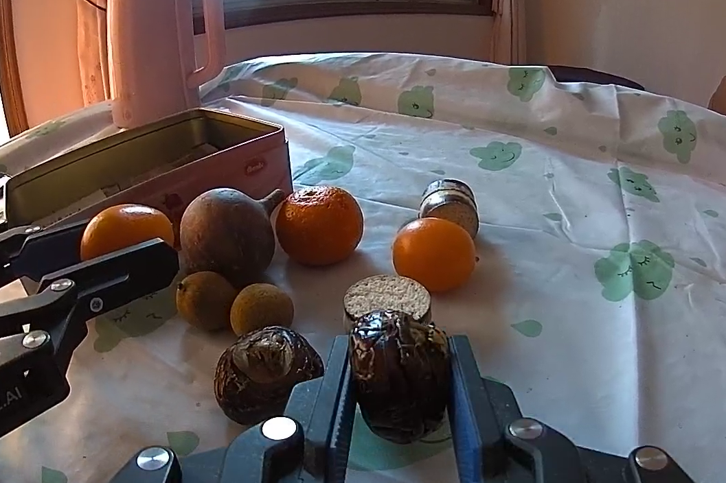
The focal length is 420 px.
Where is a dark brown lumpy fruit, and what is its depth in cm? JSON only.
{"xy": [398, 355], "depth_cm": 9.7}
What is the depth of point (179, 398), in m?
0.140
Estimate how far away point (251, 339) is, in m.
0.141
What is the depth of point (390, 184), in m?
0.300
